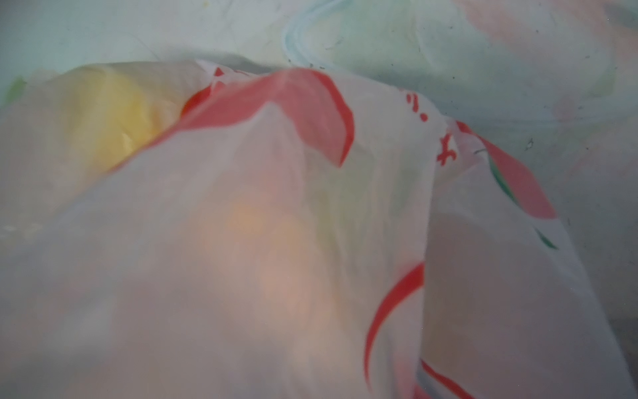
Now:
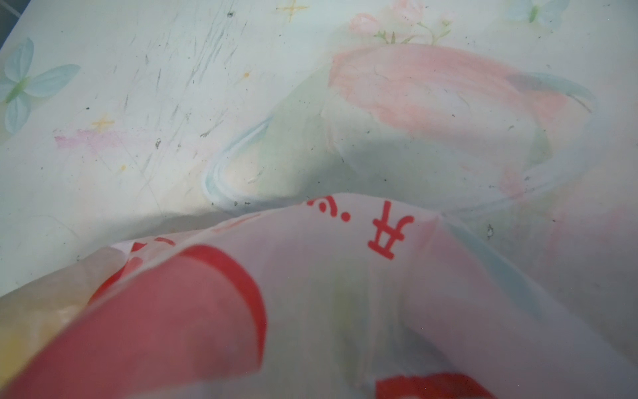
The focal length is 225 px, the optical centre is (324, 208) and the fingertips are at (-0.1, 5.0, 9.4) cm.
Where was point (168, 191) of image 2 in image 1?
[248, 38]
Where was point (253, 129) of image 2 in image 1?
out of view
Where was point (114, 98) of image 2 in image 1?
out of view
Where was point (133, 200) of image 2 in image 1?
[214, 38]
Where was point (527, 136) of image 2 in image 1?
[598, 69]
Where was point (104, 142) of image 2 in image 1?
out of view
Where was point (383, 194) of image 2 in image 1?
[449, 92]
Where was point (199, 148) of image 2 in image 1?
[282, 3]
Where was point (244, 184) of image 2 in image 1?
[321, 49]
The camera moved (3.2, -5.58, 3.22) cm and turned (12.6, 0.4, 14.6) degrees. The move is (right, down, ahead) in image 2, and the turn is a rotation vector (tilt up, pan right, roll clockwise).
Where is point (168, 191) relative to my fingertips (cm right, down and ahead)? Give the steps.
Match in image 1: (248, 38)
Lens distortion: small, but non-square pixels can throw off triangulation
Estimated depth ≈ 17.5 cm
Right of the camera = (x - centre x) * depth / focal length = (168 - 324) * 17.5 / 225 = -12.1 cm
Down from the camera = (y - centre y) * depth / focal length = (191 - 208) * 17.5 / 225 = -1.3 cm
Offset = (right, down, depth) - fingertips = (-12.1, -1.3, 17.5) - (-0.1, 5.0, 9.4) = (-12.0, -6.3, 8.1) cm
Between the fingers? no
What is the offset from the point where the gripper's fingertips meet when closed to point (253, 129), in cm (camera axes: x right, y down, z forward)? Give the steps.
Match in image 1: out of view, so can't triangulate
Estimated depth ≈ 17.9 cm
Right of the camera ≈ -5.7 cm
Down from the camera ≈ -5.9 cm
Offset = (right, down, depth) - fingertips = (-5.7, -5.9, 17.9) - (-0.1, 5.0, 9.4) = (-5.6, -10.9, 8.5) cm
Between the fingers? no
